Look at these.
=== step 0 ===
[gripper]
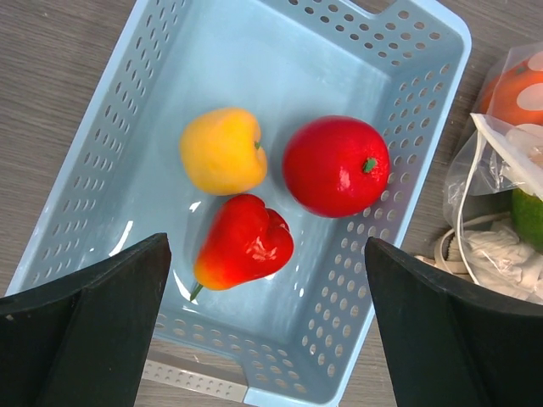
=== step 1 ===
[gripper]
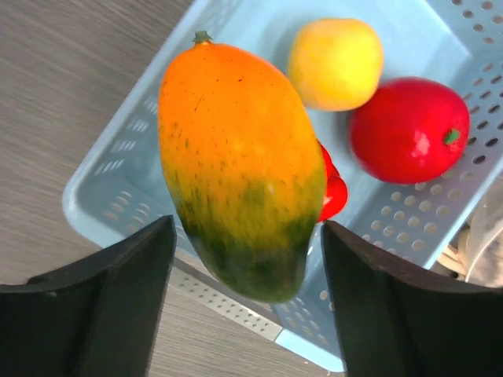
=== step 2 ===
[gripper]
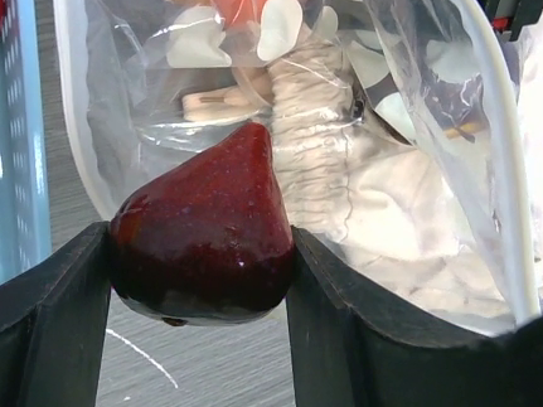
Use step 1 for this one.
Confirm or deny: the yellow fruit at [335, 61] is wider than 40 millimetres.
yes
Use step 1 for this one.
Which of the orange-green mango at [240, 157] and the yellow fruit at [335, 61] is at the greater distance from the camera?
the yellow fruit
